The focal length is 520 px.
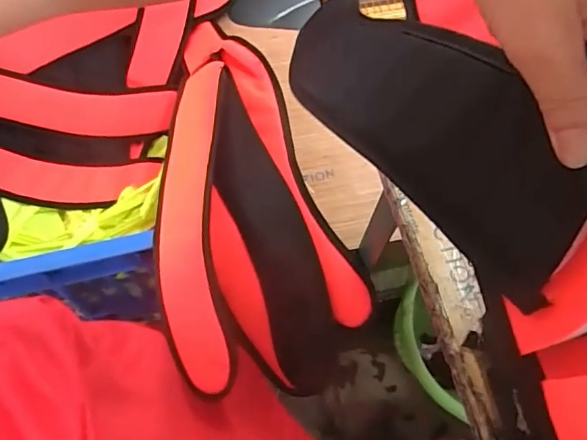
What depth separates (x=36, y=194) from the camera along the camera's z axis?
0.739 meters

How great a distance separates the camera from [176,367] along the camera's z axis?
548mm

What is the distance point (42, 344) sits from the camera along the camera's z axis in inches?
19.68

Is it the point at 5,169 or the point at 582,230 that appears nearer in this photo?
the point at 582,230

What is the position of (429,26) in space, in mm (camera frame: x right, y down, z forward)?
(78, -110, 298)

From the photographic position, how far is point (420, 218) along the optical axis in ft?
1.154

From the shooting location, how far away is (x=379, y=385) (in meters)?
0.990

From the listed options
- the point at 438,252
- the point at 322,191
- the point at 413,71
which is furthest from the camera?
the point at 322,191

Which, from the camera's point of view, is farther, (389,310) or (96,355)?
(389,310)

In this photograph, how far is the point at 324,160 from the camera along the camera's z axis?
0.665m

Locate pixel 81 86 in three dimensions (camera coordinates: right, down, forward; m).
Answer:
(-0.313, -0.197, 0.772)

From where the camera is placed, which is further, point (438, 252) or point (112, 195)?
point (112, 195)

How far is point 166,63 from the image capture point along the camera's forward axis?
0.785m

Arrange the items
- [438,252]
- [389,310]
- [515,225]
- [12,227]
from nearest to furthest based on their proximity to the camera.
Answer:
[515,225]
[438,252]
[12,227]
[389,310]

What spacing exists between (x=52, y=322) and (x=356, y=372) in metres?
0.633

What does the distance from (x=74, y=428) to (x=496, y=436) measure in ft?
1.145

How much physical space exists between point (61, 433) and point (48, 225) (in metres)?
0.361

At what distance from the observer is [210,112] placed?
0.684 metres

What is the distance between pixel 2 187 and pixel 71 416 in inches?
16.32

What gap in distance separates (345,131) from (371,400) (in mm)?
786

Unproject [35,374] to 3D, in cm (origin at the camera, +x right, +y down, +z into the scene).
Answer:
(-22.7, 13.5, 45.8)

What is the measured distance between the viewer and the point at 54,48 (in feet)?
2.478

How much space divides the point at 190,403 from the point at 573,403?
1.347ft
